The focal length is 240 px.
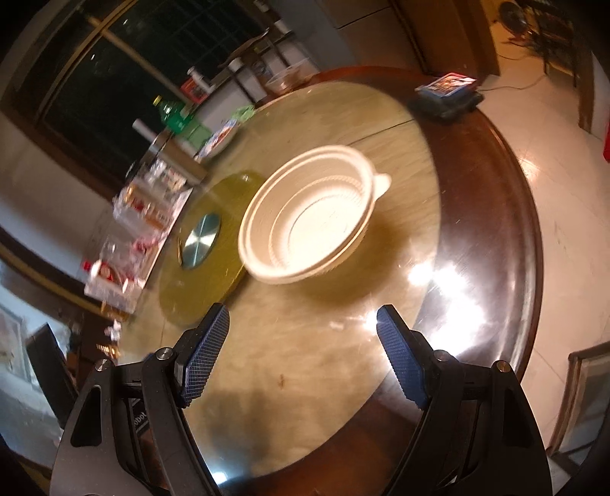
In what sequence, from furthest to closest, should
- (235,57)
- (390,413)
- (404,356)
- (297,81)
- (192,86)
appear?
(192,86) > (235,57) > (297,81) > (390,413) > (404,356)

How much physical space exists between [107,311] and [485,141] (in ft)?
2.83

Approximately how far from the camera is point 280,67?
1.09 meters

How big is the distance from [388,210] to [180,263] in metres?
0.38

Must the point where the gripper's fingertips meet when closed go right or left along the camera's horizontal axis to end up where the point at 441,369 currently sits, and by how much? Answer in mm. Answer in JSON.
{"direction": "right", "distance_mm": 48}

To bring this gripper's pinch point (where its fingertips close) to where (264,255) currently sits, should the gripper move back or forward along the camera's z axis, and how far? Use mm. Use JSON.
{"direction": "forward", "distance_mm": 101}

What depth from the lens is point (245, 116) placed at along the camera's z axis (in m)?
0.71

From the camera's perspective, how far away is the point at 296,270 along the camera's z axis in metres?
0.17

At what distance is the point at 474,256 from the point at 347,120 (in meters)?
0.32

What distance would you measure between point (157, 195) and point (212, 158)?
0.22 meters

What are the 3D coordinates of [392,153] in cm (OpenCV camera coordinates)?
(12.0, -12.8, 28.0)

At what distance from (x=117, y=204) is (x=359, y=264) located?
2.152 ft

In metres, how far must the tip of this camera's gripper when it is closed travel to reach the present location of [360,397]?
0.11

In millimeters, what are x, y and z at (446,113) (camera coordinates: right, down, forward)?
(196, -184, 237)

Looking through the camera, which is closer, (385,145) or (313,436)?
(313,436)

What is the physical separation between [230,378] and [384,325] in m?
0.24

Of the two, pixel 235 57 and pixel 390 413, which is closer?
pixel 390 413

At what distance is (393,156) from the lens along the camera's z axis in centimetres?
27.7

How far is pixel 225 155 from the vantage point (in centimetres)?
63.2

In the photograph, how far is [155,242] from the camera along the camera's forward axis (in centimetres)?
58.9

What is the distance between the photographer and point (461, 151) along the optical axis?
0.716ft

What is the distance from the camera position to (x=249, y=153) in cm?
53.7

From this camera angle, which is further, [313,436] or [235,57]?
[235,57]

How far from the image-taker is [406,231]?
0.726 ft

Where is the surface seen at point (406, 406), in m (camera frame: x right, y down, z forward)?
(0.085, 0.127, 0.146)

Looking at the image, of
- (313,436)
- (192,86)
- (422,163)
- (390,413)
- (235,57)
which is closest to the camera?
(390,413)

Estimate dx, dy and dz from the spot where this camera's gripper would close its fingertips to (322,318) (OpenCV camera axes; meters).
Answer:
(0.020, 0.034, 0.101)
